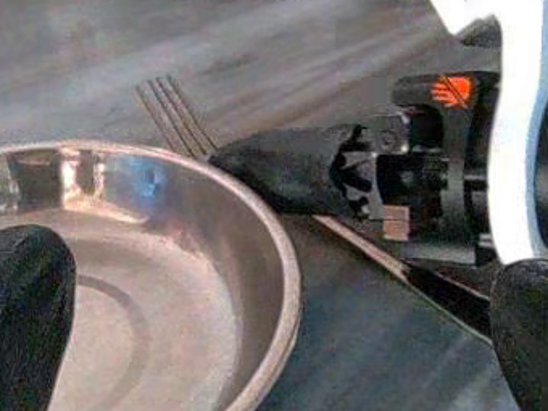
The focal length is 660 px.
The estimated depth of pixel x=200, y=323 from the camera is 19.9 cm.
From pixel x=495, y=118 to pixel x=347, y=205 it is 5.1 cm.
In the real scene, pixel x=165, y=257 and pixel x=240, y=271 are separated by 2.8 cm, point to point.
